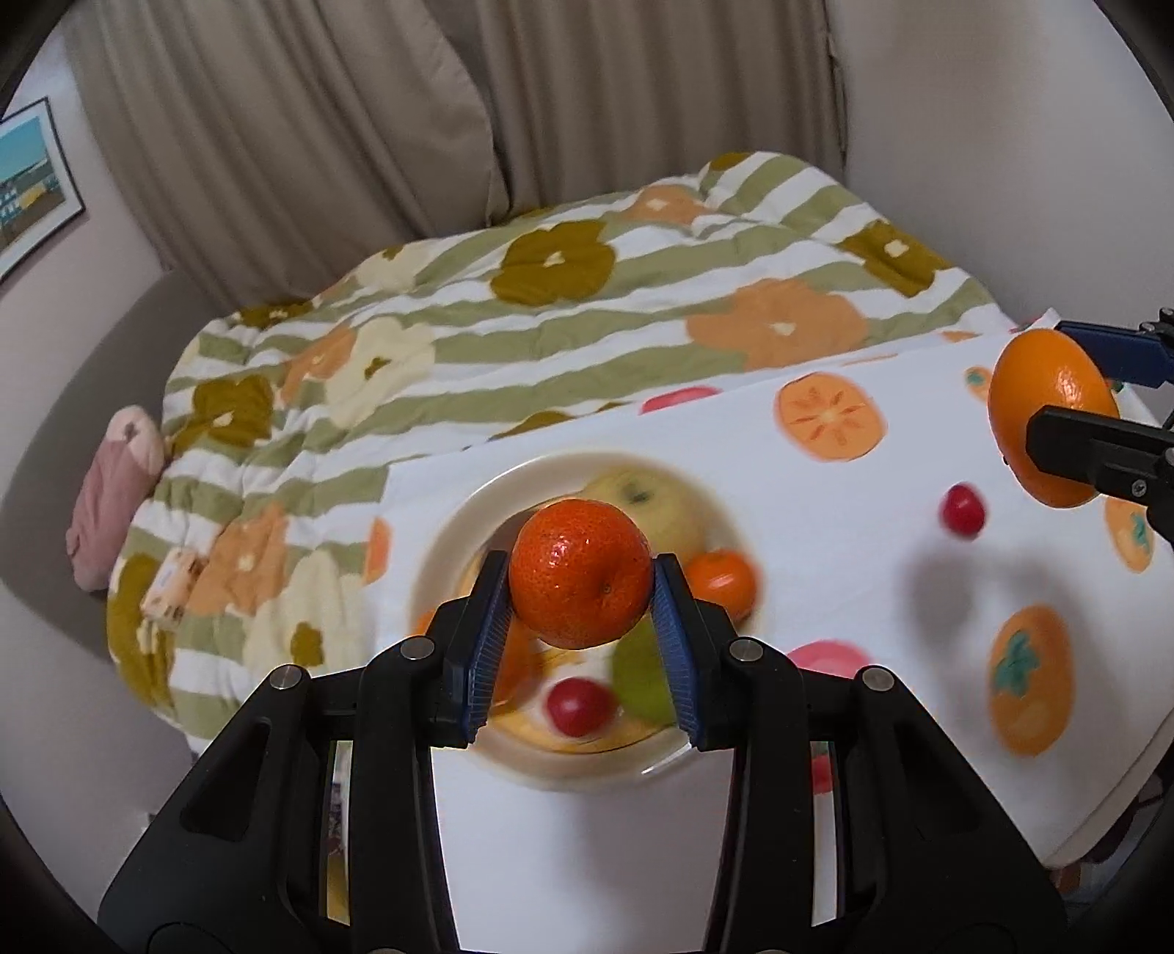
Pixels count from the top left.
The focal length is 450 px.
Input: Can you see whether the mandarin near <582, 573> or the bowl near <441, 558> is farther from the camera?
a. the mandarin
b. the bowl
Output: b. the bowl
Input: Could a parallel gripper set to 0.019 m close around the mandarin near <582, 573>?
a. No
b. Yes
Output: a. No
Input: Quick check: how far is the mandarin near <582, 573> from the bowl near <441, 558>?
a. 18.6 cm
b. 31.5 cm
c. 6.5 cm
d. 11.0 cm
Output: a. 18.6 cm
